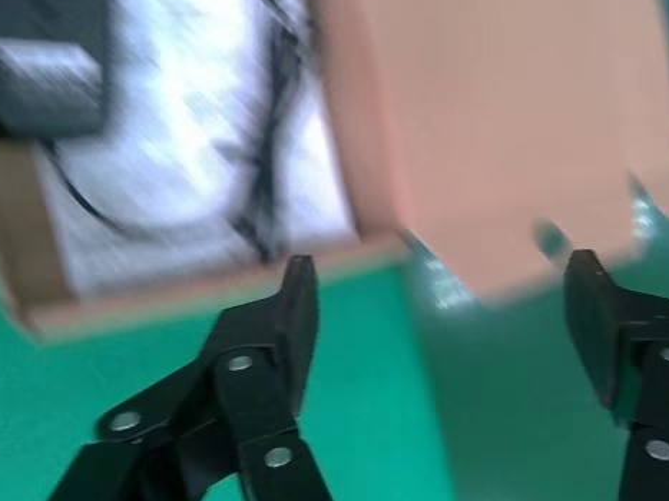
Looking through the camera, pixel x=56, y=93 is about 0.284 m away.
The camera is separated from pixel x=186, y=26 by 0.330 m.
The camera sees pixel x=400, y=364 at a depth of 0.372 m.
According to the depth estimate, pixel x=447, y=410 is 0.385 m from the camera.
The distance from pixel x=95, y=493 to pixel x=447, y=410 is 0.321 m.
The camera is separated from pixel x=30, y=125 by 0.281 m.
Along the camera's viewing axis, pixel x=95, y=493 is 0.089 m out.
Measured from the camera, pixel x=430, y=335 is 0.383 m away.
